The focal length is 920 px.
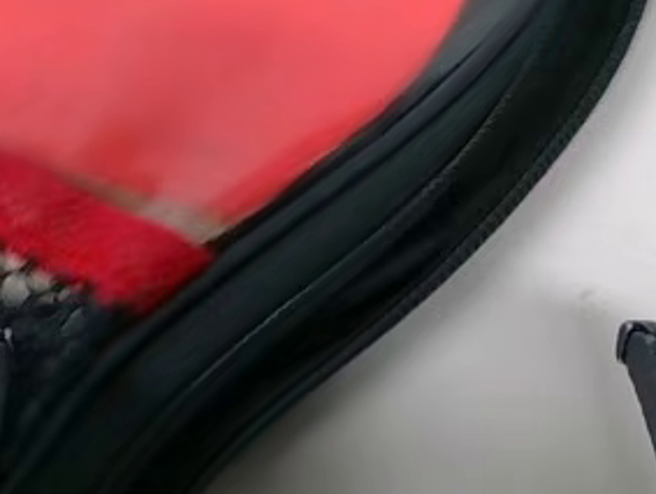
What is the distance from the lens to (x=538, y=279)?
13.1 cm

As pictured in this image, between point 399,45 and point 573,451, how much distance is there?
62 millimetres

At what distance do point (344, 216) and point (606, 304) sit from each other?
3.9cm

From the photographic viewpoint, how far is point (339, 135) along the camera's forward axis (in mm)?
127

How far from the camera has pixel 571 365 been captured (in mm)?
125

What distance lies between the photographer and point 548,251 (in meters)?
0.133

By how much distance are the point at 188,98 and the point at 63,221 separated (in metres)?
0.028

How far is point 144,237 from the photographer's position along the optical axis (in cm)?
11.0

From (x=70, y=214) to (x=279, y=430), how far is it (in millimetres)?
38

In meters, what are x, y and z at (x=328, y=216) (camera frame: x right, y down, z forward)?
(0.000, -0.004, 0.121)

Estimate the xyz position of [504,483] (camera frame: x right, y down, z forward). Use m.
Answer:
(0.022, 0.030, 0.117)

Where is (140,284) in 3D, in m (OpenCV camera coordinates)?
(-0.022, 0.004, 0.108)

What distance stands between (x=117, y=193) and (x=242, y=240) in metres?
0.019

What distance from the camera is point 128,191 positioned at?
0.119 metres

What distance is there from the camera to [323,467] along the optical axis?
0.383 feet

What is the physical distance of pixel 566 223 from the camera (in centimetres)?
13.5

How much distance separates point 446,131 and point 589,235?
26 millimetres

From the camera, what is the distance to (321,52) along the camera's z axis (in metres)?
0.134
